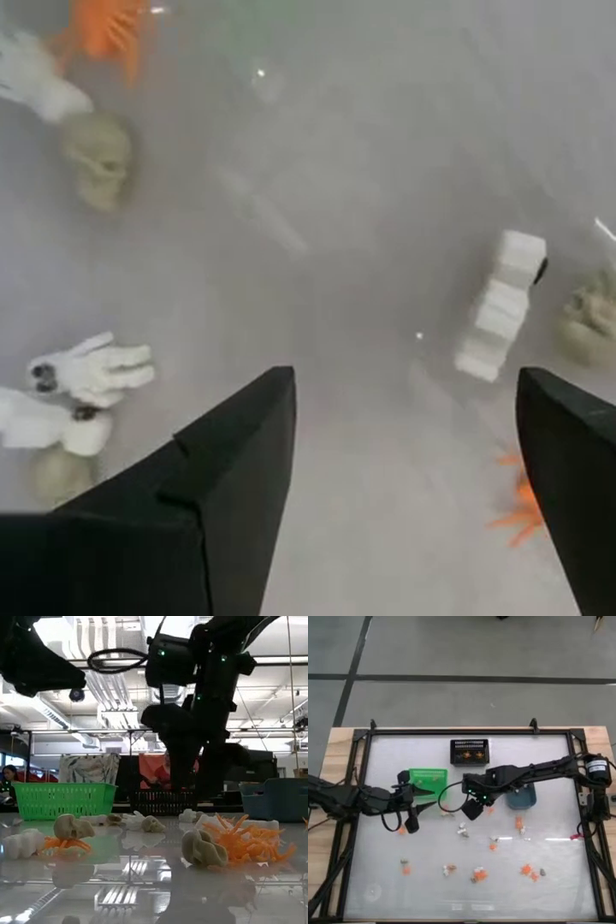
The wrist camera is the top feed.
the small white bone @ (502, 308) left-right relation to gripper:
right
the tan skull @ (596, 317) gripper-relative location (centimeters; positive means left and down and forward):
-4.4, -0.7, 2.6
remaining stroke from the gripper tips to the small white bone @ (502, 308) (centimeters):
3.3
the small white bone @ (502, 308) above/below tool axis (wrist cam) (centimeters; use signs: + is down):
-0.6
